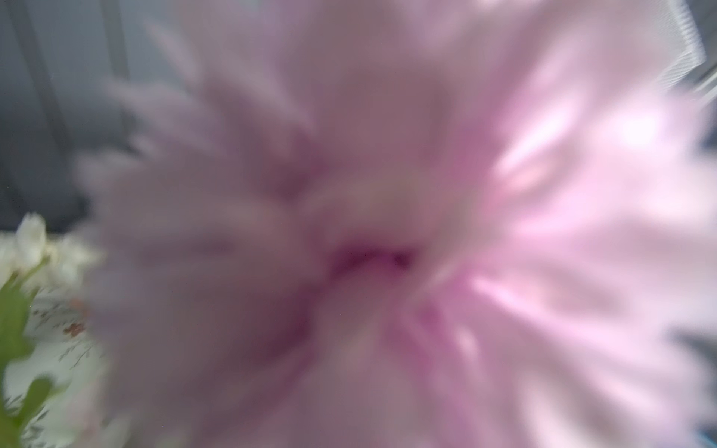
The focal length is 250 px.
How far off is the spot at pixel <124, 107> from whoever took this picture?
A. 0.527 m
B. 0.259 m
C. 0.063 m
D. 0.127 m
B.
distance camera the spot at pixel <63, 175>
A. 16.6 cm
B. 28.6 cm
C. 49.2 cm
B.
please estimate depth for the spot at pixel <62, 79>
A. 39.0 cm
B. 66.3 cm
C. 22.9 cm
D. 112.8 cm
C.
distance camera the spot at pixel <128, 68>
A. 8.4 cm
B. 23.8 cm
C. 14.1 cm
B.
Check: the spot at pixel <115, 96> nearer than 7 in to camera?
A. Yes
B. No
B.
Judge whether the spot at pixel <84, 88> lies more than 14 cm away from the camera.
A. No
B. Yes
B.
